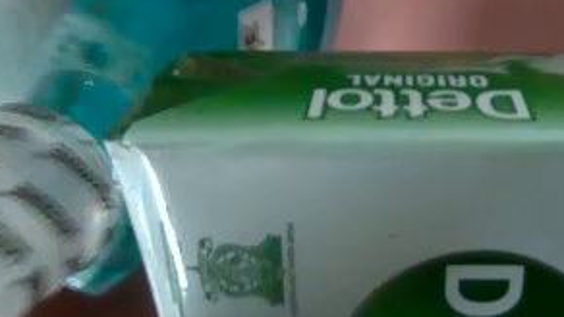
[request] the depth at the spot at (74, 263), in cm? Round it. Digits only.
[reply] 11
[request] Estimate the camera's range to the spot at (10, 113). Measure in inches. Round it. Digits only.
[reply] 5
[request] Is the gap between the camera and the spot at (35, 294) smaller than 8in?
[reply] yep
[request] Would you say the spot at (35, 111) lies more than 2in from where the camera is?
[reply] yep
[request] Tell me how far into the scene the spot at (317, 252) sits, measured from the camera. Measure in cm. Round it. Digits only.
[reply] 6
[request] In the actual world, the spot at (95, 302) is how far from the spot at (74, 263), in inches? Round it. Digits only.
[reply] 7
